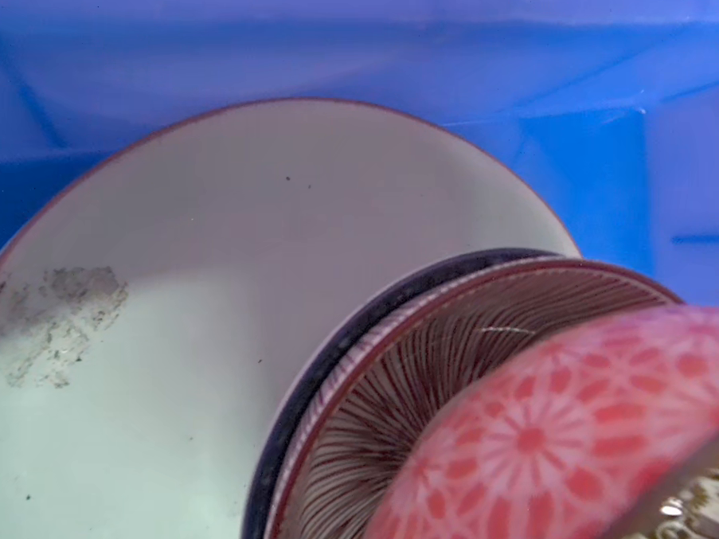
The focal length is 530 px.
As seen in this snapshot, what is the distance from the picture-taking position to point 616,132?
245mm

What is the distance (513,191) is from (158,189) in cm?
10.1

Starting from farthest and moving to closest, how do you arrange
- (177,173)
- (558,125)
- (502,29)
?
(558,125), (177,173), (502,29)

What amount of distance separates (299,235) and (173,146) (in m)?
0.04

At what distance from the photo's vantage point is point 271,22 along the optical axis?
9.3 cm

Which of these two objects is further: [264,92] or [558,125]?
[558,125]

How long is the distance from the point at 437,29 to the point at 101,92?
70 mm

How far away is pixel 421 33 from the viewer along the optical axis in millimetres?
108

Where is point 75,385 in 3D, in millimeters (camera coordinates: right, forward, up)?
(-73, 137, -28)

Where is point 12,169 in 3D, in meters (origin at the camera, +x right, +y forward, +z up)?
(-0.100, 0.156, 0.027)

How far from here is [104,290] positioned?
137 mm

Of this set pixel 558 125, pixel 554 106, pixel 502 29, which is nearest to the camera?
pixel 502 29

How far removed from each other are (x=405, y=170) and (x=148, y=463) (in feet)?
0.34

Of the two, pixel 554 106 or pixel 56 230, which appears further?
pixel 554 106

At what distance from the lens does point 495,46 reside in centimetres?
12.3

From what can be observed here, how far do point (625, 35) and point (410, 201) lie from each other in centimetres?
6.7

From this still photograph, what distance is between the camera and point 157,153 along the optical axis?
132 mm

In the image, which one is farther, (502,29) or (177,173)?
(177,173)

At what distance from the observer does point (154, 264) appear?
14.1cm

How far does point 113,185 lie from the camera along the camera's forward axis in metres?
0.13

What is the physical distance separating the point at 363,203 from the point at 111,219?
67 mm

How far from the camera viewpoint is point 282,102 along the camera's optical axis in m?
0.14

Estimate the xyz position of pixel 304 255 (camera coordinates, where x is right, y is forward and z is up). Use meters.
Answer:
(-0.016, 0.156, 0.004)
